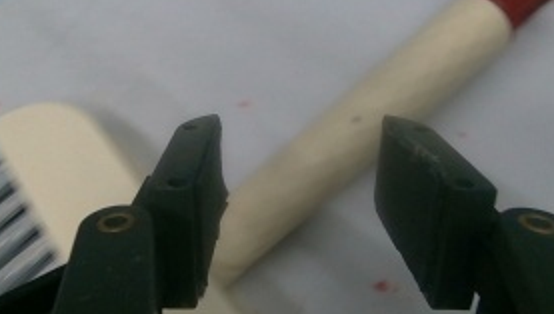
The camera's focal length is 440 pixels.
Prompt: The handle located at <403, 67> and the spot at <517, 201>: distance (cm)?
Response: 5.4cm

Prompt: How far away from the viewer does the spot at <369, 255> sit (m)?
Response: 0.135m

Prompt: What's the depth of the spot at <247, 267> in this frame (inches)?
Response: 5.4in

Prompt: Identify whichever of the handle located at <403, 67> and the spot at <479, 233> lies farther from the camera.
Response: the handle located at <403, 67>

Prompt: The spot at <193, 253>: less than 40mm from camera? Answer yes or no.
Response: no

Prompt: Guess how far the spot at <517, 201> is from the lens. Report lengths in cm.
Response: 13.6cm

